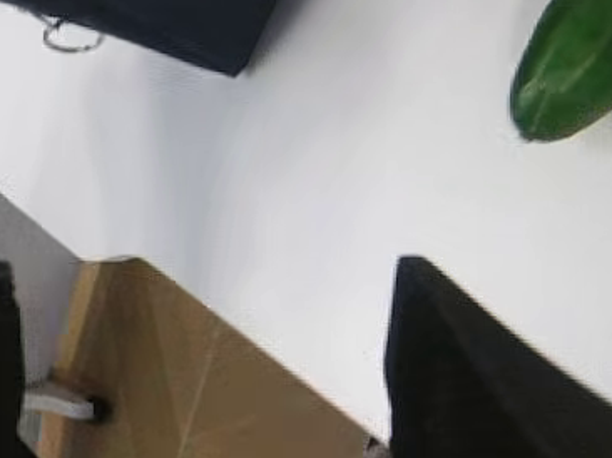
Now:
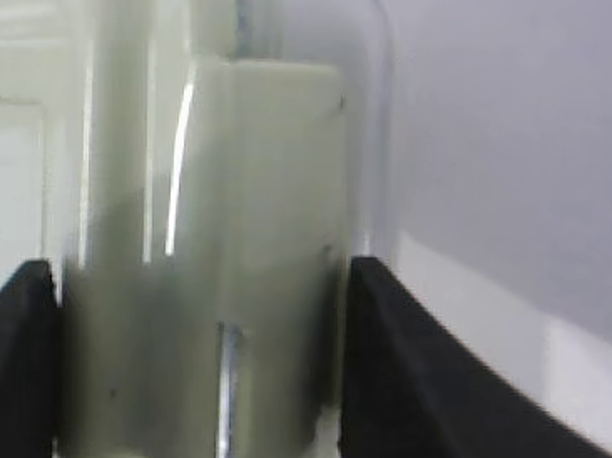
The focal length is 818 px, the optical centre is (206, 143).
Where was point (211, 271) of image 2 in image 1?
out of view
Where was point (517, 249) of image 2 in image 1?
out of view
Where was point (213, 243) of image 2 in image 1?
out of view
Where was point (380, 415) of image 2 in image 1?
on the gripper
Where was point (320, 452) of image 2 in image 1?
out of view
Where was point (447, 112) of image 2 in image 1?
out of view
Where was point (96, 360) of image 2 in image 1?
out of view
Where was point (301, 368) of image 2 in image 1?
out of view
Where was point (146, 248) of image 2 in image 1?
out of view
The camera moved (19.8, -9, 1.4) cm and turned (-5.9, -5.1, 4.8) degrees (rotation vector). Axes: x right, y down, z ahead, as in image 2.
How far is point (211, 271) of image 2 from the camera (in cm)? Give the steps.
In image 1: out of view, so can't triangulate
Estimated depth ~ 9.5 cm
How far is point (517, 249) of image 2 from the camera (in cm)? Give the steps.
In image 1: out of view, so can't triangulate
Estimated depth ~ 12.9 cm
